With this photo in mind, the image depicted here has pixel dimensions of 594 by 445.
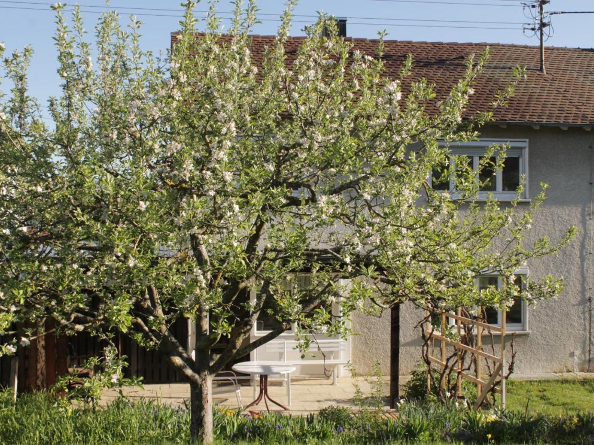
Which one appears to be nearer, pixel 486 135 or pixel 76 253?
pixel 76 253

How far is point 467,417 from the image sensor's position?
8.11 m

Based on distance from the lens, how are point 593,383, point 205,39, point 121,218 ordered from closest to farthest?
1. point 121,218
2. point 205,39
3. point 593,383

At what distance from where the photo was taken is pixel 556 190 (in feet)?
45.2

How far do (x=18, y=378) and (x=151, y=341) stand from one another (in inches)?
210

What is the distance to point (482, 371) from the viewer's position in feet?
43.1

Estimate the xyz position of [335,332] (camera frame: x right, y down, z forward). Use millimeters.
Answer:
(301, 870, 5330)

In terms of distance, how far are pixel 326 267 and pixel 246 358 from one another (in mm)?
7315

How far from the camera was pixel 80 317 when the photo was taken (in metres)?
6.45

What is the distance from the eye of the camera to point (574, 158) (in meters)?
13.9

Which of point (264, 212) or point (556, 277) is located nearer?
point (264, 212)

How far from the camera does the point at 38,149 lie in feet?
18.0

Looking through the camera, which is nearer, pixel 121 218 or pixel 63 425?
pixel 121 218

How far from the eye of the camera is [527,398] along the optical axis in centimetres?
1146

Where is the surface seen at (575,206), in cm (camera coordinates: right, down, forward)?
(570, -33, 1384)

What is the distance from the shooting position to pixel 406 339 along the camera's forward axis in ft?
43.2

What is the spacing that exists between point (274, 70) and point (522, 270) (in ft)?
30.1

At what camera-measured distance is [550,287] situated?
664 cm

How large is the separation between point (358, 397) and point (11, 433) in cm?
439

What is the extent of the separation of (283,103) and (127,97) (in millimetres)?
1478

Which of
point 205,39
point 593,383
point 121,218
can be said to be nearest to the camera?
point 121,218

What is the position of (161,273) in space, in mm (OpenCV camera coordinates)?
(-1017, 385, 5069)

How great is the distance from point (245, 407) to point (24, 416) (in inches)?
129
